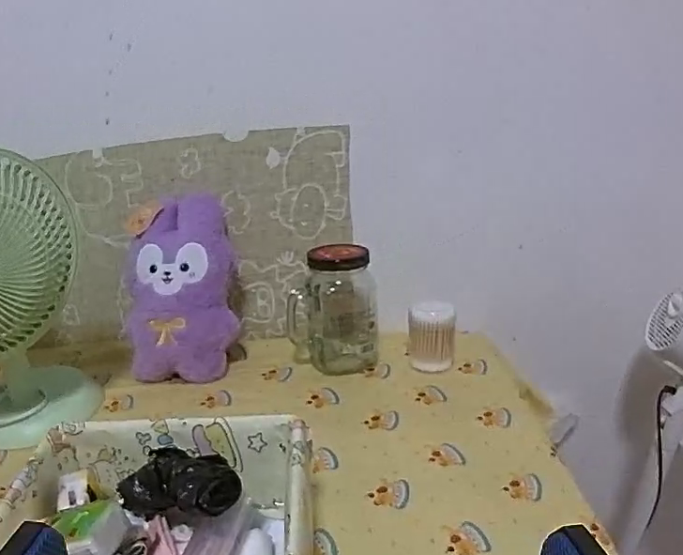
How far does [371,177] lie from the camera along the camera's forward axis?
0.733m

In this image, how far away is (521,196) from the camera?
75.3 cm

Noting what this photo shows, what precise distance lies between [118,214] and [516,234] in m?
0.531

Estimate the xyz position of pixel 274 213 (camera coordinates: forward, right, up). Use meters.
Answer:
(0.738, -0.085, 0.083)

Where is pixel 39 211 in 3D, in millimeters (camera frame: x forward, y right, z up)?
(486, -278, 69)

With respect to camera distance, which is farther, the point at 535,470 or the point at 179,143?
the point at 179,143

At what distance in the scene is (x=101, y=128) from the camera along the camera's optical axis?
2.249ft

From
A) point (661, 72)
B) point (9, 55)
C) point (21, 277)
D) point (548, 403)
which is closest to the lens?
point (21, 277)

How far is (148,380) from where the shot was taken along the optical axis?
674 mm

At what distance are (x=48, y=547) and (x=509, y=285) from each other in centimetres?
75.8

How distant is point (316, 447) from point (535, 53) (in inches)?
22.23

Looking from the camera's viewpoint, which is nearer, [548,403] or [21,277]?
[21,277]

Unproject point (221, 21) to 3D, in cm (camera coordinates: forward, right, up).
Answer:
(66.0, -14.1, 32.3)

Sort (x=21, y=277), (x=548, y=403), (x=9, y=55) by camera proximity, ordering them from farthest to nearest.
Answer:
(x=548, y=403)
(x=9, y=55)
(x=21, y=277)

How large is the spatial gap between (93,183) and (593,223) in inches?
26.93

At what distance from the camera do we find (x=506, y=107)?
0.717m

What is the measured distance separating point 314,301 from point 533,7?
0.484 meters

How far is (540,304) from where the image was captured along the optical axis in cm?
80.0

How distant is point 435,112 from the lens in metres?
0.714

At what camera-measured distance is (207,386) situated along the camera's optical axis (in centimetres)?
65.8

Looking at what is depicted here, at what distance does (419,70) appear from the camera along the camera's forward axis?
698 millimetres

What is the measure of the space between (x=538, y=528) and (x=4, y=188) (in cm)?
54.4

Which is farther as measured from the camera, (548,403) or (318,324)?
(548,403)
